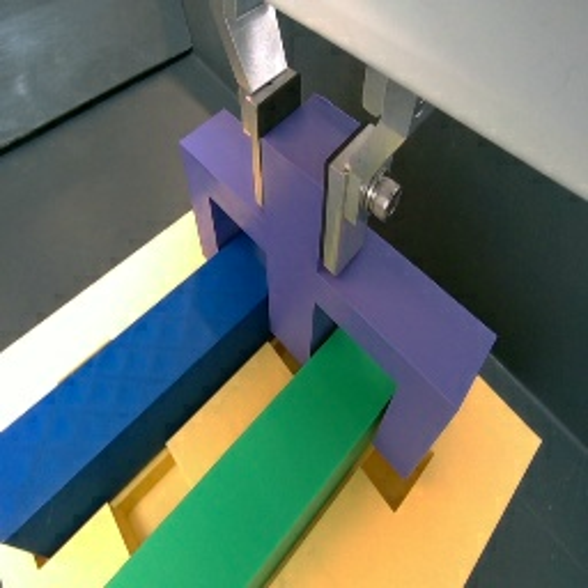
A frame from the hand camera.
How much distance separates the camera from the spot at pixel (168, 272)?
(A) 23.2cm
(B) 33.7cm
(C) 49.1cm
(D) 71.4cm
A
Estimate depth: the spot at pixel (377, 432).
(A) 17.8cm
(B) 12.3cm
A
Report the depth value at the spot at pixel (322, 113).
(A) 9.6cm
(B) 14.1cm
B
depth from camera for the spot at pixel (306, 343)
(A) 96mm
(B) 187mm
B
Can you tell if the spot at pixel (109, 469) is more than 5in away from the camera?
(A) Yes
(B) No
A
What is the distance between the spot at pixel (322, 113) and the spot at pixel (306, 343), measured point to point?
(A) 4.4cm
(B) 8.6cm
B
